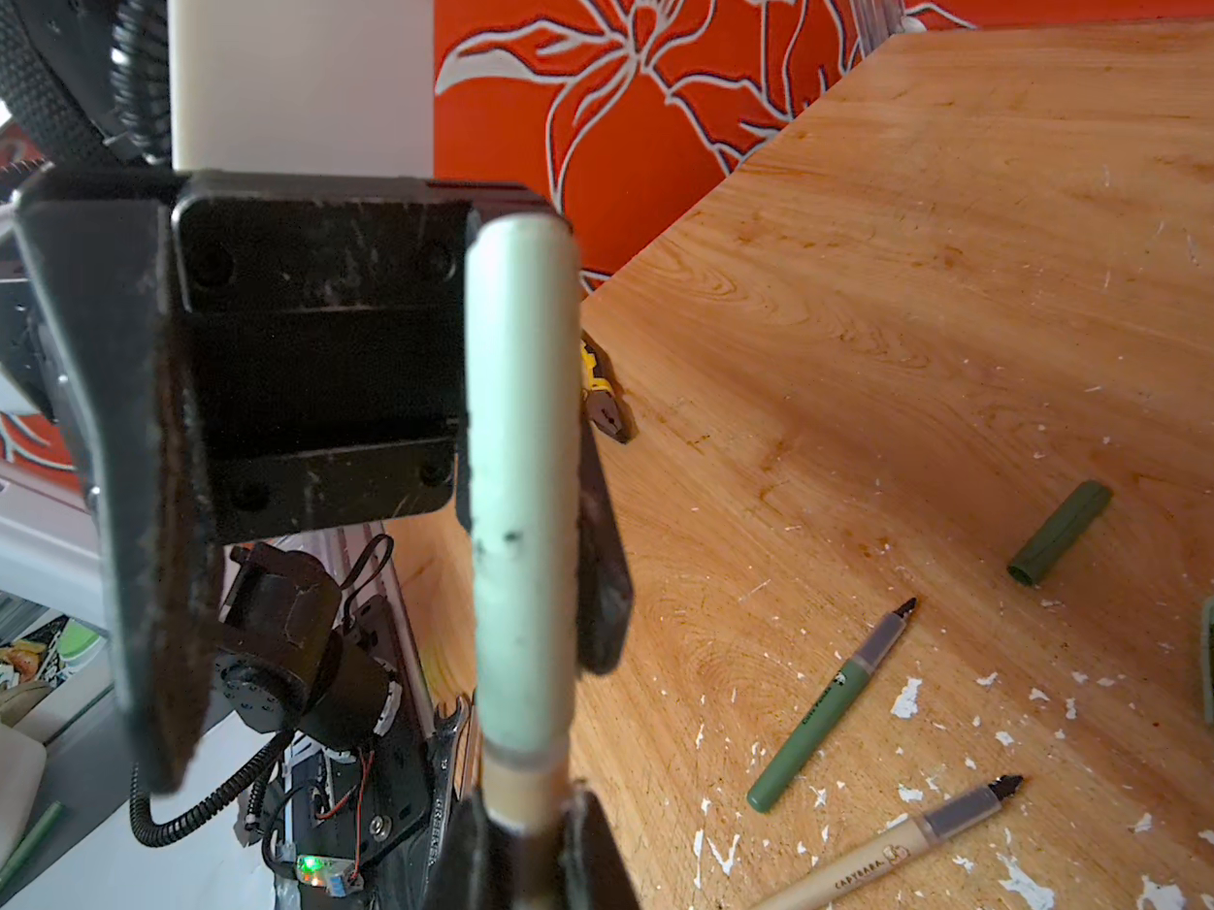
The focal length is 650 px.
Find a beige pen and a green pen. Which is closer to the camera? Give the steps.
Beige pen: at (934, 827), depth ≈ 26.3 cm
Green pen: at (856, 673), depth ≈ 31.1 cm
Compare the depths: 26.3 < 31.1
Answer: beige pen
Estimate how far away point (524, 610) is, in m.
0.073
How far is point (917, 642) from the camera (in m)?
0.315
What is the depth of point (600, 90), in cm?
65.9
